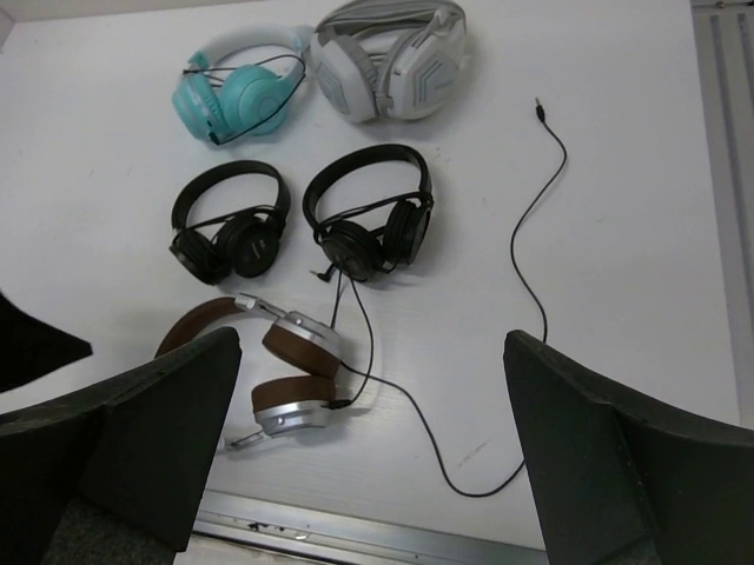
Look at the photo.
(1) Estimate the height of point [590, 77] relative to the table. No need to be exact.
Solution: about 0 inches
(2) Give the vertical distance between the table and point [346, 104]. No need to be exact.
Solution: about 2 inches
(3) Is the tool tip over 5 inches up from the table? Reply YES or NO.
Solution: YES
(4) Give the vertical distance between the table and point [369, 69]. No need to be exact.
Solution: about 3 inches
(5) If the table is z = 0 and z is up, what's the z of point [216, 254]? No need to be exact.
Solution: about 2 inches
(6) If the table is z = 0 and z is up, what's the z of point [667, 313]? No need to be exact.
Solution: about 0 inches
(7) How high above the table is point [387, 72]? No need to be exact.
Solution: about 4 inches
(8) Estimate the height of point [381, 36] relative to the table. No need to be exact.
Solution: about 1 inch
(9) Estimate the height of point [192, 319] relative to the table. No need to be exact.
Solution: about 1 inch
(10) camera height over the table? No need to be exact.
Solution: about 18 inches
